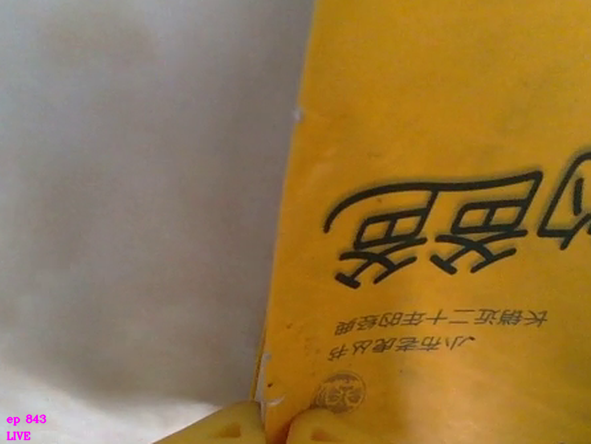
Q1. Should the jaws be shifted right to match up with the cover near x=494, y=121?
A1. yep

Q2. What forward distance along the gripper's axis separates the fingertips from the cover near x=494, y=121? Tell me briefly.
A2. 10 mm more.

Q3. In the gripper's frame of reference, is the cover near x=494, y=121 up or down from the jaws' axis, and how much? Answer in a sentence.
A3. I'd say 54 mm up.

